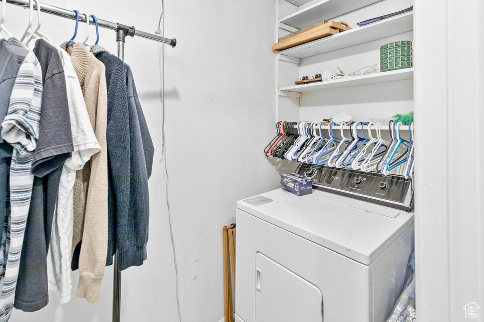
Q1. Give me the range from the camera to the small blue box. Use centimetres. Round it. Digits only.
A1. 141

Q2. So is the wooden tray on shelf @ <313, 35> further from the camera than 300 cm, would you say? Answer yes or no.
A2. No

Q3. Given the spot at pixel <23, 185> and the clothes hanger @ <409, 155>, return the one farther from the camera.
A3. clothes hanger @ <409, 155>

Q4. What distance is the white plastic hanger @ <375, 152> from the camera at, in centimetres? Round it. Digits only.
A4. 134

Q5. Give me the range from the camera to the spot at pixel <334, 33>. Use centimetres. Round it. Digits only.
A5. 140

